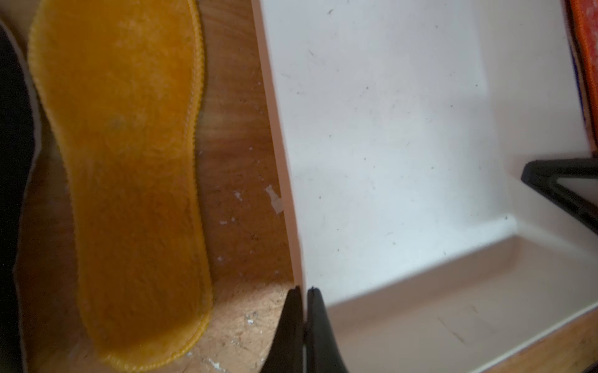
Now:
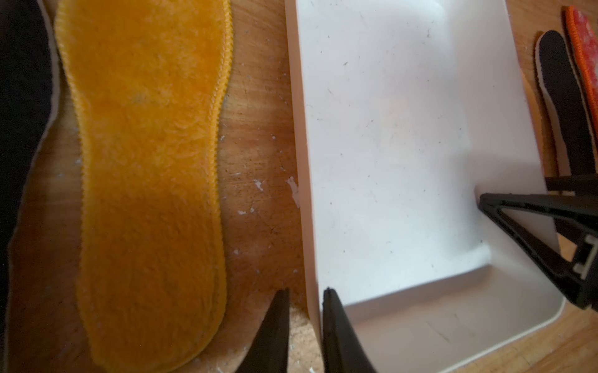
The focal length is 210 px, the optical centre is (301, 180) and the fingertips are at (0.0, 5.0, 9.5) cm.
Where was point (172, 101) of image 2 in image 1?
[147, 124]
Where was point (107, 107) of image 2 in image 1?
[86, 136]
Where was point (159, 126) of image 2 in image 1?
[137, 149]
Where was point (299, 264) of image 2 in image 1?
[280, 266]
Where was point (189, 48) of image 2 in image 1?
[160, 69]
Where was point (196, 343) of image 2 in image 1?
[188, 340]
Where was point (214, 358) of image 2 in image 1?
[204, 351]
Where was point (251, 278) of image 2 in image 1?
[235, 281]
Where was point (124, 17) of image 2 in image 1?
[95, 46]
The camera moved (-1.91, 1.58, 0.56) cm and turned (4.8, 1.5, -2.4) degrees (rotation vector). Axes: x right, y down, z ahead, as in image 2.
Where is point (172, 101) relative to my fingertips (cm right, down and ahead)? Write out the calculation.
In image 1: (147, 124)
Lens distortion: small
With the camera's turn undone = (147, 124) rotated by (-4.8, -1.5, 2.4) degrees = (144, 135)
Shift in y = 135 - 101 = 34 px
Pixels from centre = 135 - 180 = -45 px
Depth = (focal length * move down - pixels from centre * move ahead) / shift = (210 * 1.58 - (-45) * 0.56) / 34 = (331.8 - (-25.2)) / 34 = 357 / 34 = 10.5 cm
Right of the camera ~ -6.5 cm
Down from the camera ~ -3.7 cm
Offset = (right, down, depth) - fingertips = (-6.5, -3.7, 10.5) - (0.0, 5.0, 9.5) = (-6.5, -8.7, 1.0) cm
Between the fingers? no
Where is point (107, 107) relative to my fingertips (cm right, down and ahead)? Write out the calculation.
In image 1: (86, 136)
Lens distortion: small
With the camera's turn undone = (86, 136) rotated by (-4.8, -1.5, 2.4) degrees = (80, 144)
Shift in y = 144 - 107 = 37 px
Pixels from centre = 144 - 180 = -36 px
Depth = (focal length * move down - pixels from centre * move ahead) / shift = (210 * 1.58 - (-36) * 0.56) / 37 = (331.8 - (-20.16)) / 37 = 351.96 / 37 = 9.5 cm
Right of the camera ~ -8.9 cm
Down from the camera ~ -3.1 cm
Offset = (right, down, depth) - fingertips = (-8.9, -3.1, 9.5) - (0.0, 5.0, 9.5) = (-8.9, -8.1, 0.0) cm
Between the fingers? no
